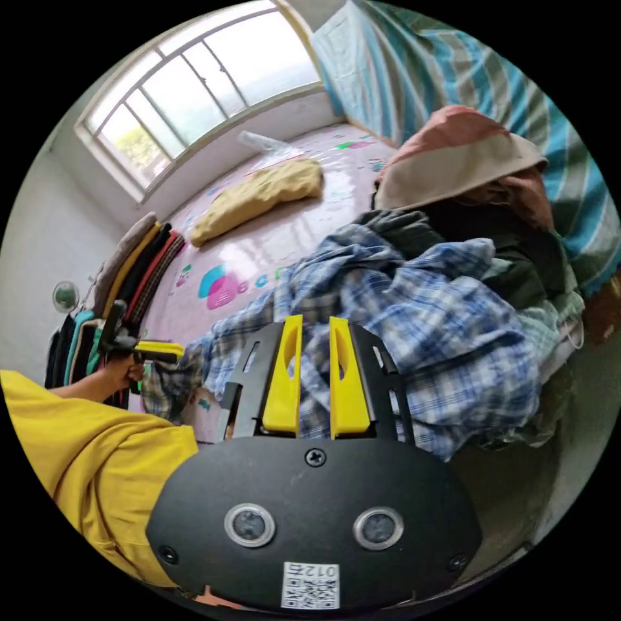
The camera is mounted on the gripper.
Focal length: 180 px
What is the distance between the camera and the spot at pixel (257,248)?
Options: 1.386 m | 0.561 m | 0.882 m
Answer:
0.561 m
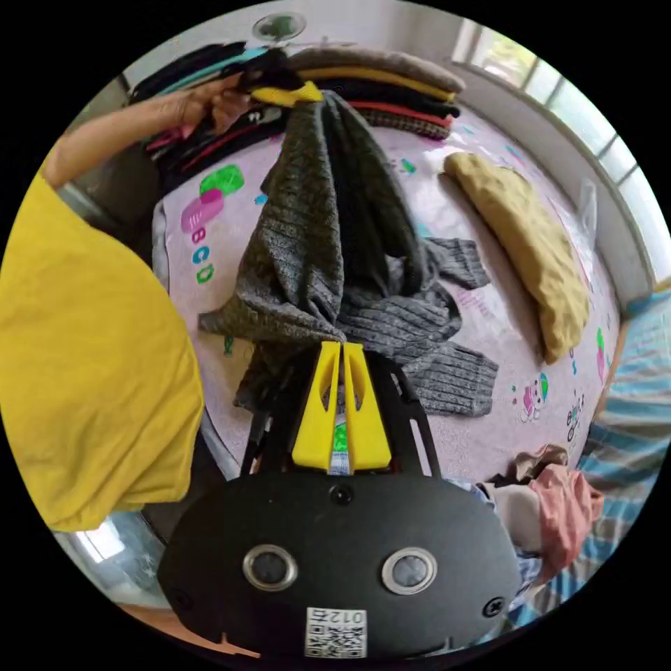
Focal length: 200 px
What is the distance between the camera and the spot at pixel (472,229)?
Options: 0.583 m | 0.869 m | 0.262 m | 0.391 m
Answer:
0.391 m
